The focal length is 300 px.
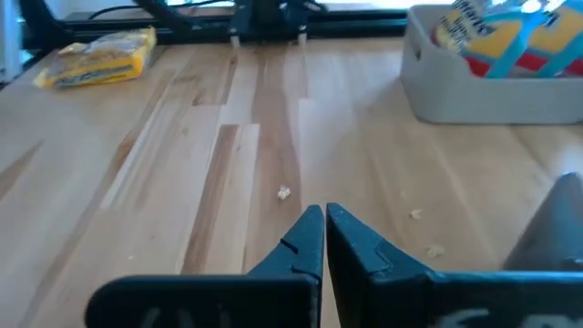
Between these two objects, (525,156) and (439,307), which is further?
(525,156)

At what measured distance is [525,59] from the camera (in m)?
0.278

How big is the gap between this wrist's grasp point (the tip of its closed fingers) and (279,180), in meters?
0.163

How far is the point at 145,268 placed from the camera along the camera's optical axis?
0.214 metres

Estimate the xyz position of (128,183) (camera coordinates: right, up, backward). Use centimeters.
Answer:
(-15.5, -1.8, -27.3)

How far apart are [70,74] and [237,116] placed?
9.66 inches

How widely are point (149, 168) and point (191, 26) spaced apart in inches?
11.73

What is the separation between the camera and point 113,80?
15.84 inches

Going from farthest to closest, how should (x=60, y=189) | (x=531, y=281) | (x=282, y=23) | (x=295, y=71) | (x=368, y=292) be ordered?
1. (x=282, y=23)
2. (x=295, y=71)
3. (x=60, y=189)
4. (x=368, y=292)
5. (x=531, y=281)

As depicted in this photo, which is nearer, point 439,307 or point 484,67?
point 439,307

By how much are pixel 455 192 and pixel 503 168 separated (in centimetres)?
6.2

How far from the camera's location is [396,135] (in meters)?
0.311

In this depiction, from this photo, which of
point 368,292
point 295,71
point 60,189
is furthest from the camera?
point 295,71

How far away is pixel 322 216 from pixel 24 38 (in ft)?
2.062

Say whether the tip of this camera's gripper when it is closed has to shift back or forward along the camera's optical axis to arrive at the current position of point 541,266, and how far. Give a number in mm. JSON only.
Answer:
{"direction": "forward", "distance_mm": 55}

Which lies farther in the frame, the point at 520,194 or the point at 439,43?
the point at 439,43

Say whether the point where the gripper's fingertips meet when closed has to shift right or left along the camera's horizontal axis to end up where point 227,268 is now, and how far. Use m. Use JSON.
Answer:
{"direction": "left", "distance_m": 0.060}

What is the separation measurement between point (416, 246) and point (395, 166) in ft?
0.276

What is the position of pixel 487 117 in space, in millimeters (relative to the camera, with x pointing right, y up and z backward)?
(202, 49, -310)

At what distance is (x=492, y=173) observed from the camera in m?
0.270

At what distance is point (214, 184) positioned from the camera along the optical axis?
269 millimetres

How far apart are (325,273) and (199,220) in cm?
11.1

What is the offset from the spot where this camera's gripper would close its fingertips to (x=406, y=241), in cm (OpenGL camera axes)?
(7.3, -4.0, -11.4)

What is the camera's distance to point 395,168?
278 millimetres

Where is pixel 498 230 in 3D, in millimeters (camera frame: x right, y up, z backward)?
(157, -52, -228)

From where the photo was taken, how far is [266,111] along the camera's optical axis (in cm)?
34.8

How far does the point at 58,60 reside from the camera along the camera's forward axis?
40.9 cm
